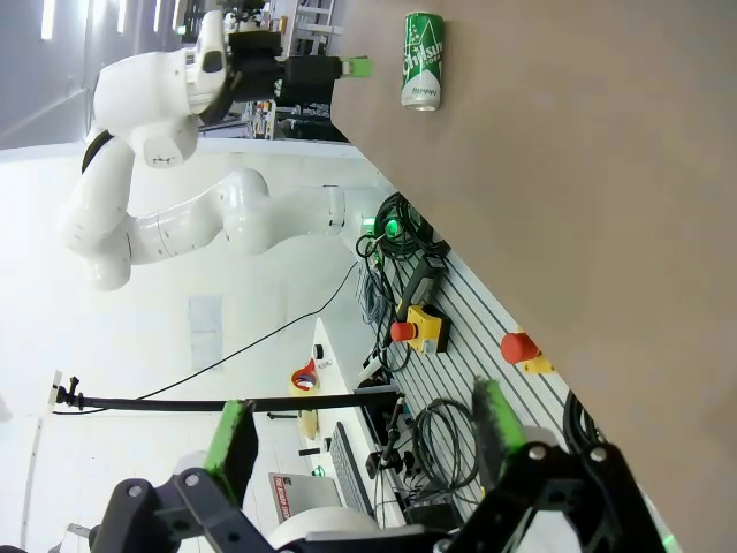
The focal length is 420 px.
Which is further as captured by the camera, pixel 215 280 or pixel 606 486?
pixel 215 280

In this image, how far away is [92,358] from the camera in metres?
1.35

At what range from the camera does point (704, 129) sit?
21.2 cm

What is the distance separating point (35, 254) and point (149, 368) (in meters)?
0.61

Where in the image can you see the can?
(423, 60)

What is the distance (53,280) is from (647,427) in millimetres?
1553

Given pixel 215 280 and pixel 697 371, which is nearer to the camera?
pixel 697 371

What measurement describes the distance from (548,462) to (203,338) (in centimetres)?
146.3

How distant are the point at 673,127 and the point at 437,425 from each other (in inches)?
28.58

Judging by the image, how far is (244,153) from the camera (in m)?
1.10

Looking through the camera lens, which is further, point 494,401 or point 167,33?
point 167,33

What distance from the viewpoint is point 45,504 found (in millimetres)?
1237

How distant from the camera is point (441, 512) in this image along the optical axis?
75.8 cm

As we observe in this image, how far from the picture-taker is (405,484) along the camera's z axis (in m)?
0.86

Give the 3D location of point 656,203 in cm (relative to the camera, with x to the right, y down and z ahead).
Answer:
(23.5, -6.9, 27.4)

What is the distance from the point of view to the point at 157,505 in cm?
8.7

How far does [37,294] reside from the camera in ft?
3.77

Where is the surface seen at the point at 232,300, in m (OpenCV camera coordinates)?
(-0.442, 0.036, 1.358)
